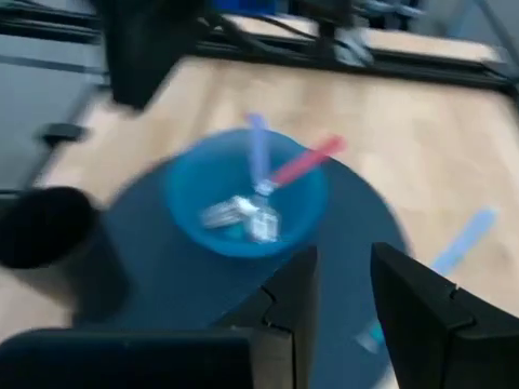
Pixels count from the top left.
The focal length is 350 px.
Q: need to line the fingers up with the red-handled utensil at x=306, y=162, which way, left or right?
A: left
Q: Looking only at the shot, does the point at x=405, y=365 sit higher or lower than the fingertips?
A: lower
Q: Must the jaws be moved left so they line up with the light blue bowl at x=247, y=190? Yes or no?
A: yes
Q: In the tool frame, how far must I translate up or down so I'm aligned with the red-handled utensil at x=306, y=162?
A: down by 51mm
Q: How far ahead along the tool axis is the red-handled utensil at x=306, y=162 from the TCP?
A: 302mm
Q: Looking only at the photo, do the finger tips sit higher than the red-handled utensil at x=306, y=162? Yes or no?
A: no
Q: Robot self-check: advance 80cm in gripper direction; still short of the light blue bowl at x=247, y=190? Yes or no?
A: no
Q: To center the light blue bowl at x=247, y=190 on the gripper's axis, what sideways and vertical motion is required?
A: left by 91mm, then down by 96mm
